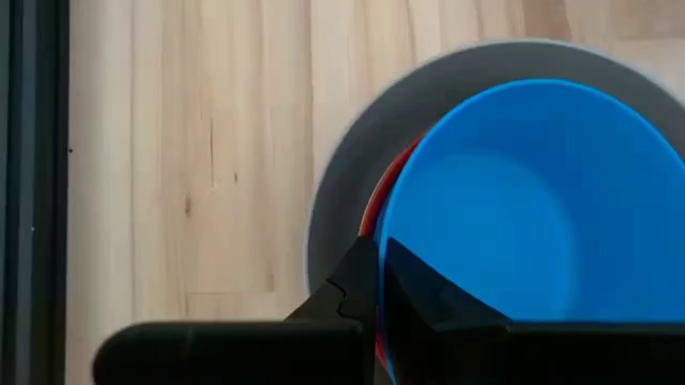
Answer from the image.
how much behind the light blue bowl at x=503, y=203 is pixel x=378, y=90
(in centimetres) Tell me briefly. -> The gap is 5.1 cm.
Determine whether pixel x=54, y=194 is located at a distance greater than 30 cm from the camera. Answer yes or no. -> No
What's the depth to pixel x=531, y=55? (in centimetres) Tell me briefly. -> It's roughly 12.8 cm from the lens.
Estimate the distance between the camera and pixel x=127, y=60. (in centimetres) Tell me briefly. -> Roughly 18.9 cm.
Distance of pixel x=16, y=132 from the lens? (in centimetres) Tell me briefly. -> Roughly 17.0 cm.
Checking: how far is pixel x=193, y=76 from my camera right now? (in centimetres) Tell me briefly. -> About 18.9 cm from the camera.
Work out how far pixel x=300, y=270 is from the camera's viewpoint. (in centimetres) Tell me briefly. -> It's roughly 17.8 cm from the lens.
Determine the distance from pixel x=193, y=76 to the light blue bowl at x=503, y=203. (in centimetres) Tell me briefly. -> 17.0 cm
